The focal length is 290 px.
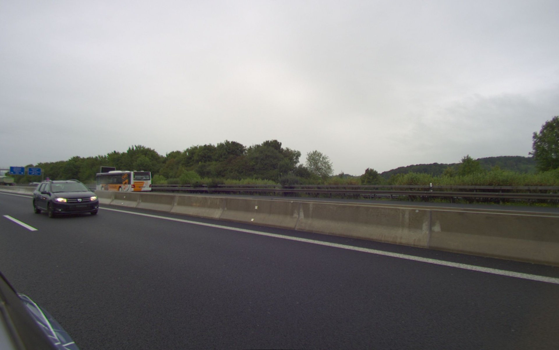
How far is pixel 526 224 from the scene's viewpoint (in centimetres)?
523

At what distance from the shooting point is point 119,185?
37.4 meters

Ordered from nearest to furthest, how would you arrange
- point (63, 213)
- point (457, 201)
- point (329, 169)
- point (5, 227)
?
point (5, 227), point (63, 213), point (457, 201), point (329, 169)

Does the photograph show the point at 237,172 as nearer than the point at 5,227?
No

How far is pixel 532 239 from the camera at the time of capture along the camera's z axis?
16.8 feet

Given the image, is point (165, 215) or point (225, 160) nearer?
point (165, 215)

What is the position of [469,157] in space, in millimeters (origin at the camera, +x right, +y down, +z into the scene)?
(28026, -2257, 41855)

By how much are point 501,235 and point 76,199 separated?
49.9 ft

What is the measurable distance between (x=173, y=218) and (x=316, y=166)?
216 ft

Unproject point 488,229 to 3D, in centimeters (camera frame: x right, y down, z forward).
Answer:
(411, 104, 559)

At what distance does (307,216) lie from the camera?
27.4ft

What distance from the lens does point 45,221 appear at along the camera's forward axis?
10781 mm

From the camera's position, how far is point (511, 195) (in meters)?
17.3

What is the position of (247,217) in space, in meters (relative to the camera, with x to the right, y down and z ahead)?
(-0.95, 1.44, 9.82)

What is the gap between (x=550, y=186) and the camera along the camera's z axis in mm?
16329

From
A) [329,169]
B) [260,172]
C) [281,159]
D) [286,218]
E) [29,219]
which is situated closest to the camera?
[286,218]

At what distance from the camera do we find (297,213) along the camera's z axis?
28.1 feet

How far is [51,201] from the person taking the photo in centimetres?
1238

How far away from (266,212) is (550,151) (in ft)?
159

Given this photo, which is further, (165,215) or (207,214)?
(165,215)

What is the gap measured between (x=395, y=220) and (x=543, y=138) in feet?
161

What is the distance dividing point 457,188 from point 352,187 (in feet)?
24.6

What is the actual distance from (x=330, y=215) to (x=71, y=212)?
11.7m
